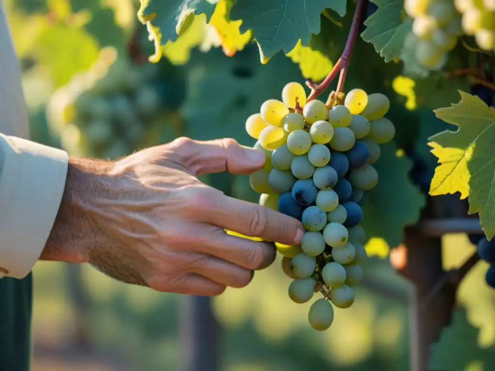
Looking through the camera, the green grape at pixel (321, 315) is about 74.7 centimeters away.
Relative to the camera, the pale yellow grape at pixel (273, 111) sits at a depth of 76.7 centimeters.
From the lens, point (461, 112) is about 68.5 centimeters away.
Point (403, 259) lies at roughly 100.0 centimeters from the camera.
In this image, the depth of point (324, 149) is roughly 73.9 centimeters.
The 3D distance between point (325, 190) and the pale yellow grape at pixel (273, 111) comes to 7.5 centimeters.
